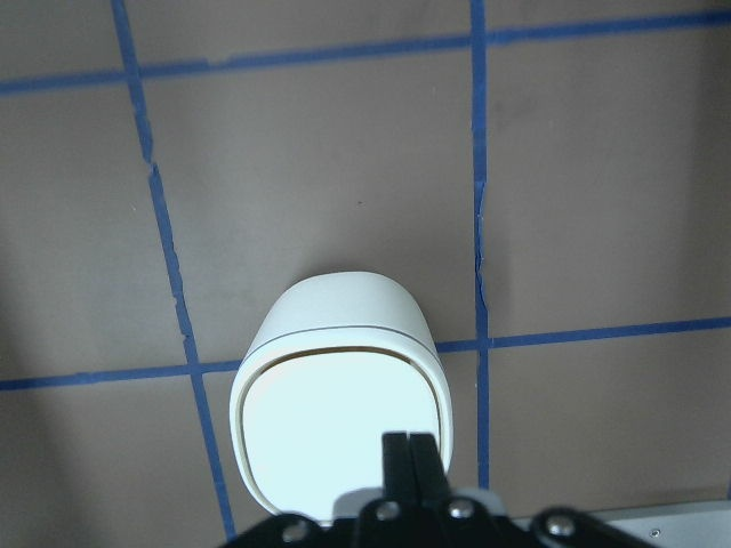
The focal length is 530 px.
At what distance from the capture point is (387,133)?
1.267 feet

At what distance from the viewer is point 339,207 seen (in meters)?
0.404

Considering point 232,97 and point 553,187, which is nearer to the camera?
point 232,97

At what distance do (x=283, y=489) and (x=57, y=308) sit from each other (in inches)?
9.86

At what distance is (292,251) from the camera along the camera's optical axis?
415 mm

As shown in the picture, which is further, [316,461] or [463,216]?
[463,216]

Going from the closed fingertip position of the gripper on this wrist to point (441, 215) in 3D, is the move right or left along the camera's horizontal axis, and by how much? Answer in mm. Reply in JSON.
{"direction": "right", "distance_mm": 42}

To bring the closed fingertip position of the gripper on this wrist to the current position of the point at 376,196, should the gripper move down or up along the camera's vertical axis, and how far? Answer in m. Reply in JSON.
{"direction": "up", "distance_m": 0.116}

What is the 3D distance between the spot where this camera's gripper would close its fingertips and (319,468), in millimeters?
173

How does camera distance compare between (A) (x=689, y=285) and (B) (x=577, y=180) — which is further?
(A) (x=689, y=285)

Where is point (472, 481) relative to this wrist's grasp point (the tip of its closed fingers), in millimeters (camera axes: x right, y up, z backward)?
(82, -137, -333)

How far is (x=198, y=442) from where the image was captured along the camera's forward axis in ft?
1.552

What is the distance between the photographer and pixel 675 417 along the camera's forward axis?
18.60 inches

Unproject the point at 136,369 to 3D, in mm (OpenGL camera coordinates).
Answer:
(-201, -84, -448)

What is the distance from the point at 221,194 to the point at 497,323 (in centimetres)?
24.4

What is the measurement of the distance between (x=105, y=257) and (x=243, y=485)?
242 mm

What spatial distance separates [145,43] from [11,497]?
0.432 metres

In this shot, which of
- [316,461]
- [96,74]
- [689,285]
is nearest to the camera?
[316,461]

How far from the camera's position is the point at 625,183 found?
40.1 centimetres

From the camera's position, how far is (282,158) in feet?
1.282

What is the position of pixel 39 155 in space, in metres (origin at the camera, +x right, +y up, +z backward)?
(-0.245, 0.084, -0.386)

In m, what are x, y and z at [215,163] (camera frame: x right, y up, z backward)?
(-0.116, 0.079, -0.391)

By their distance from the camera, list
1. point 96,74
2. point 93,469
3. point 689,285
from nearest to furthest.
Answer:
point 96,74 < point 689,285 < point 93,469

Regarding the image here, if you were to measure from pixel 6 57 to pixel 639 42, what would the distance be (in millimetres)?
441

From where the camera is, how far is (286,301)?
39.0 centimetres

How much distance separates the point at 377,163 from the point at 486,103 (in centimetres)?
8.9

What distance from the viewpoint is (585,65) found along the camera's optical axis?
0.373 metres
